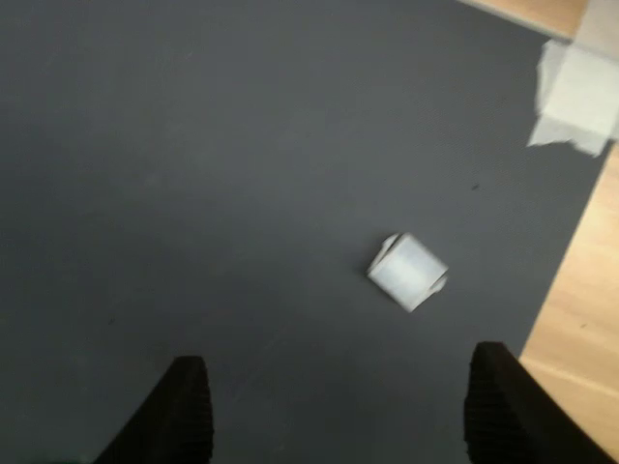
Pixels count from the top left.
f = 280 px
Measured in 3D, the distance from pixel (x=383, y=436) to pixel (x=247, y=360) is 153 millimeters.
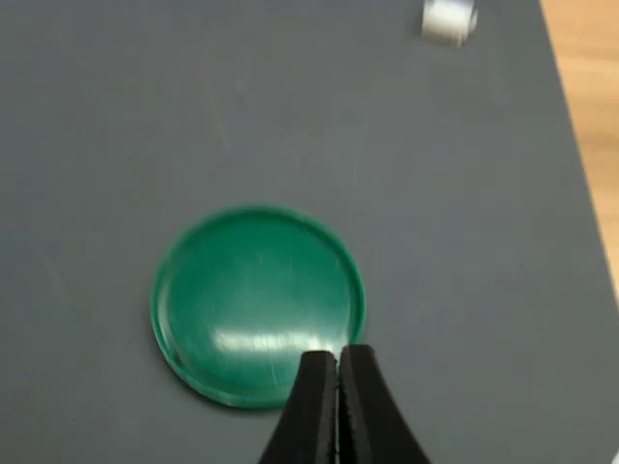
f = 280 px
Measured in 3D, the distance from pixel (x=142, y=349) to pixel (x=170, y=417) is 73 millimeters.
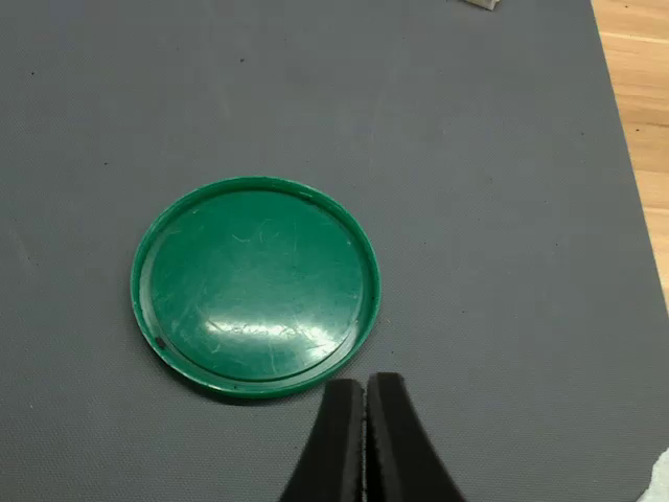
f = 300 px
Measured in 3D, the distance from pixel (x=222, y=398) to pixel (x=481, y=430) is 184 millimeters.
